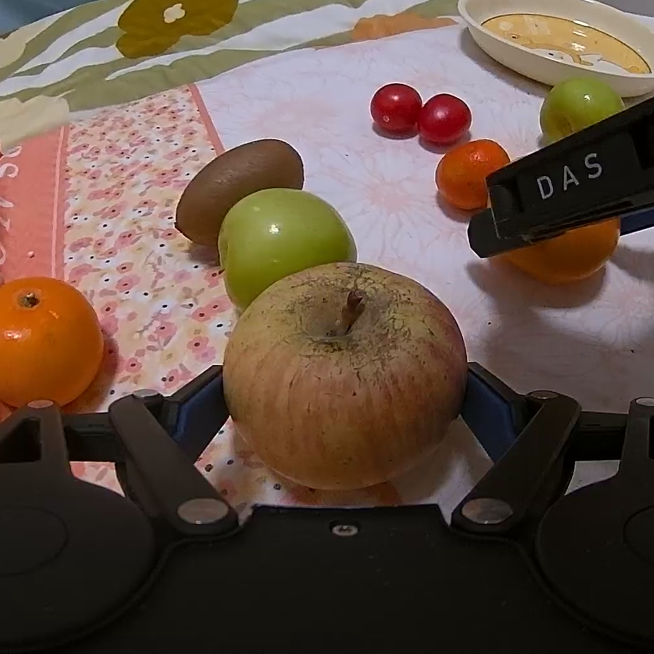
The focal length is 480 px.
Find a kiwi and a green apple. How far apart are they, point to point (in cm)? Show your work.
Kiwi: pixel (268, 163), depth ≈ 20.9 cm
Green apple: pixel (275, 233), depth ≈ 17.2 cm
Offset in the image plane ≈ 3.5 cm
Depth offset = 20.9 - 17.2 = 3.7 cm
Straight-line distance = √(offset in the image plane² + depth offset²) = √(3.5² + 3.7²) = 5.1 cm
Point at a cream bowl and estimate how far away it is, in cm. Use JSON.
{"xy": [494, 0], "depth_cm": 39.2}
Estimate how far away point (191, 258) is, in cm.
22.5
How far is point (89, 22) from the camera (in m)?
0.85
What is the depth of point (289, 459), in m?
0.12
